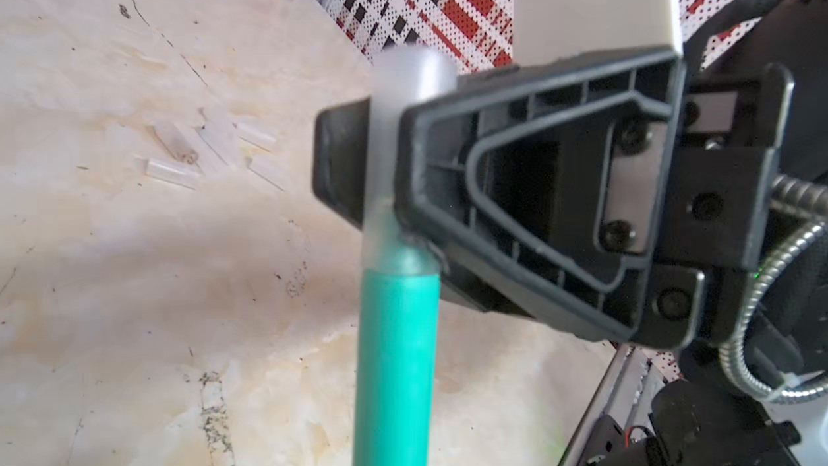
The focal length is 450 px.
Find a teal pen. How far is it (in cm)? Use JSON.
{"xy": [416, 72], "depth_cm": 7.3}
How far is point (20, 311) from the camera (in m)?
0.226
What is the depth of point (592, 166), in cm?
10.6
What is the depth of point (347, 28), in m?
0.788
